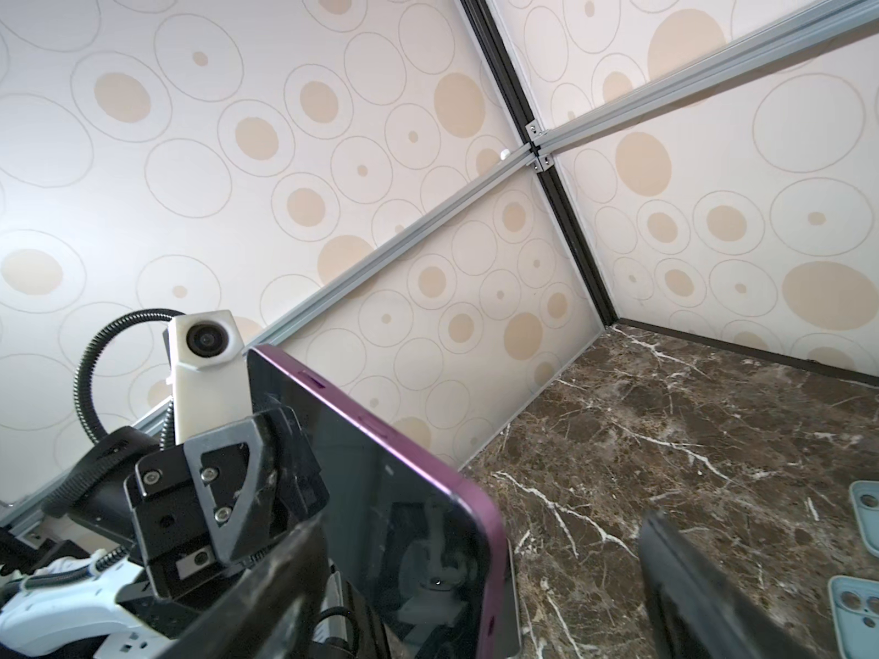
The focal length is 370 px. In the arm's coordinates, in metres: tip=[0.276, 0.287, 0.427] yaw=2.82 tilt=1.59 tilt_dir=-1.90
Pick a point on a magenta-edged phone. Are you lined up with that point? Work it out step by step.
Magenta-edged phone: pixel (412, 525)
Spot straight below the gripper: (479, 537)
Error right in the image ≈ -0.022 m
Error up in the image ≈ 0.011 m
Image right, in the arm's axes = (cos(yaw), sin(yaw)) = (cos(2.82), sin(2.82)) = (-0.949, 0.316)
Image up, in the arm's axes = (-sin(yaw), cos(yaw)) = (-0.316, -0.949)
Move = error right · image right + error up · image up = -0.022 · (-0.949, 0.316) + 0.011 · (-0.316, -0.949) = (0.017, -0.017) m
Target = tip + move = (0.276, 0.287) + (0.017, -0.017) = (0.293, 0.270) m
Length of the move = √(0.017² + (-0.017)²) = 0.024 m
Lined up (within 0.02 m)? 0.024 ≥ 0.02, so no
